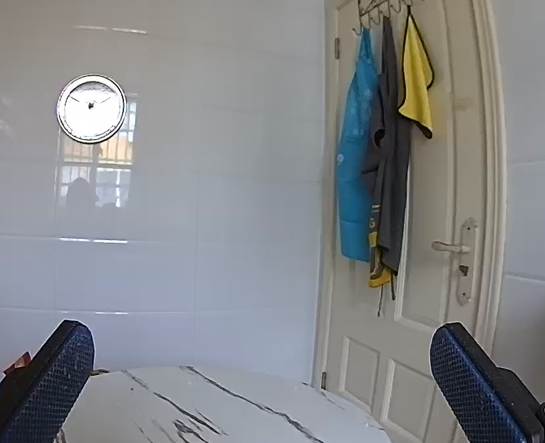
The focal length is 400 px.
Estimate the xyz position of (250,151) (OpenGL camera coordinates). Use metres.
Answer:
(-0.094, 0.308, -1.746)

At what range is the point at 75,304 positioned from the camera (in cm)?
147.7

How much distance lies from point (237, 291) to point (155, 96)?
910 mm

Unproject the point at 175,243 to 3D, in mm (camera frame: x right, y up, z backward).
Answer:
(-401, -93, -1635)

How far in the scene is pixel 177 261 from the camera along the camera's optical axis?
1.64m

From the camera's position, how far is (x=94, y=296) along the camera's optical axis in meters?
1.51

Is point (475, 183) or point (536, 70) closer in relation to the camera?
point (536, 70)

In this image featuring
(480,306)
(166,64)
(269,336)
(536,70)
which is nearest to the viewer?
(536,70)

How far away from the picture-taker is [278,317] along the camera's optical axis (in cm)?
182.9

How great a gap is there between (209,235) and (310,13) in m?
1.21

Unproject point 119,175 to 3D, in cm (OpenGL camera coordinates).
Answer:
(-61.1, 18.4, -153.1)

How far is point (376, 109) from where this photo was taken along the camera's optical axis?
4.521 ft

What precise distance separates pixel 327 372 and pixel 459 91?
132.5 centimetres

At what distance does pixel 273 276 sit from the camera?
71.31 inches

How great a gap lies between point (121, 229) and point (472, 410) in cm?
159.7

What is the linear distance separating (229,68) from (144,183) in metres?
0.63

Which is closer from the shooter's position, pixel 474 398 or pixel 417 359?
pixel 474 398

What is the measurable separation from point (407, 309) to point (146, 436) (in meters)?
1.04

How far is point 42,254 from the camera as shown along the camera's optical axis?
1.42 m

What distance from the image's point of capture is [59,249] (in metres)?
1.44

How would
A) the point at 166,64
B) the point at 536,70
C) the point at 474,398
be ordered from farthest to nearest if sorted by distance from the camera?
1. the point at 166,64
2. the point at 536,70
3. the point at 474,398

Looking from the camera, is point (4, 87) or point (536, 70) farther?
point (4, 87)

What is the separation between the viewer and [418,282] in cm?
127.7
